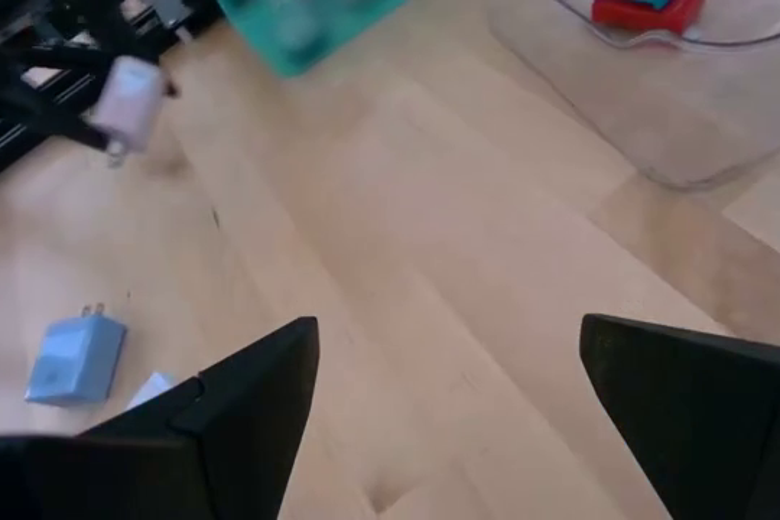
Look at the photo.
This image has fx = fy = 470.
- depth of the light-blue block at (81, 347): 0.316 meters.
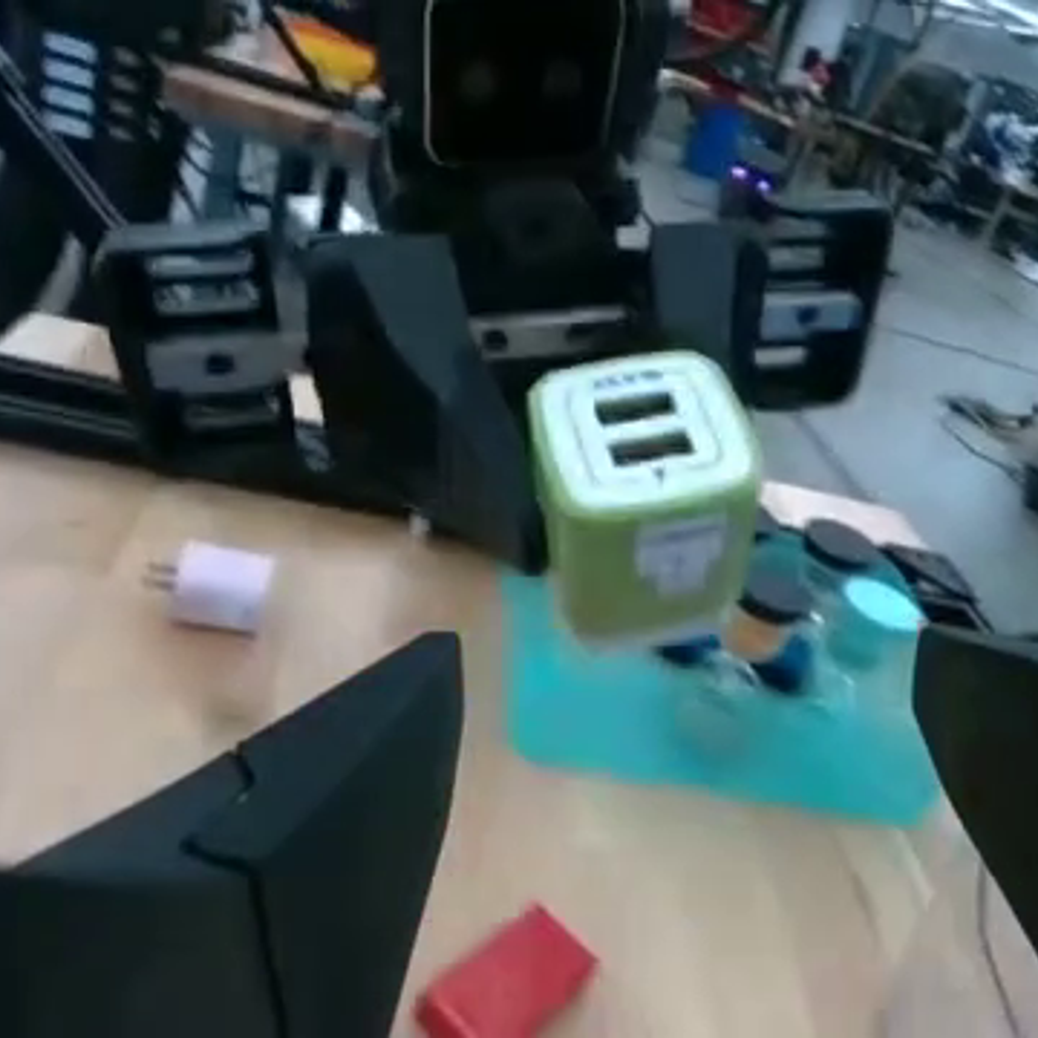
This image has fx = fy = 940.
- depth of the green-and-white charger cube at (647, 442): 0.145 meters.
